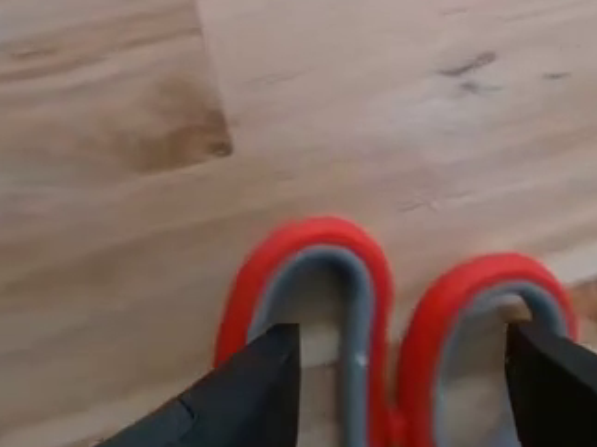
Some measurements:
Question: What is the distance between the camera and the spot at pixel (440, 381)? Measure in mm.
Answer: Approx. 117 millimeters

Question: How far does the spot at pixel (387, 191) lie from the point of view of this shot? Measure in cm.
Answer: Approx. 11.8 centimeters

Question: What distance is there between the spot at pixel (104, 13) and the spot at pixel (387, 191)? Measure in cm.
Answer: Approx. 5.9 centimeters

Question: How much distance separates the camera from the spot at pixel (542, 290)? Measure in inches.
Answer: Approx. 4.6 inches

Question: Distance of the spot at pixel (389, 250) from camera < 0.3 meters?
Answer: Yes

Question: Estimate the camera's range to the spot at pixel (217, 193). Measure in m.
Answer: Approx. 0.113 meters

